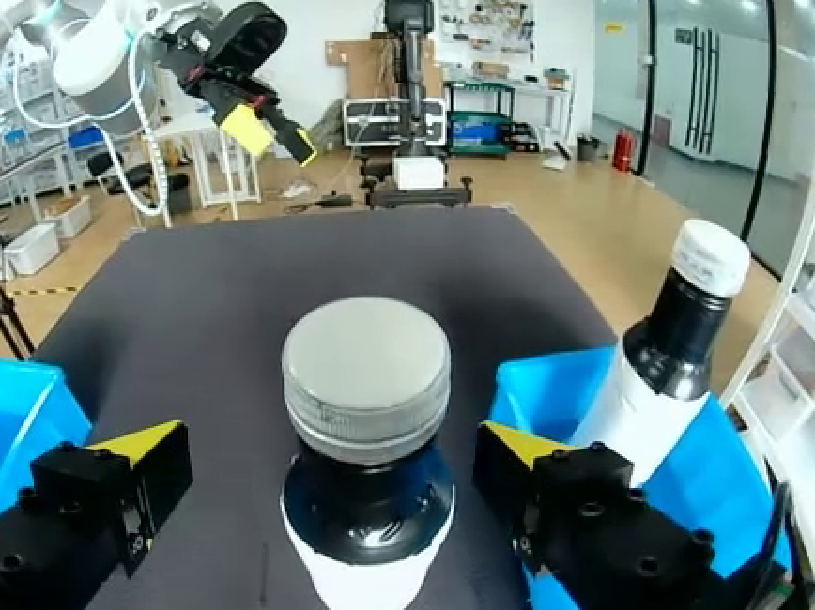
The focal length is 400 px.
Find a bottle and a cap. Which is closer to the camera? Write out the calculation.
Bottle: pixel (654, 391), depth: about 14.2 cm
Cap: pixel (365, 363), depth: about 8.5 cm
Depths: 8.5 < 14.2
Closer: cap
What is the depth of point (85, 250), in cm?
231.0
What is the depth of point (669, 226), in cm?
225.1
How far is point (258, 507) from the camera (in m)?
0.241
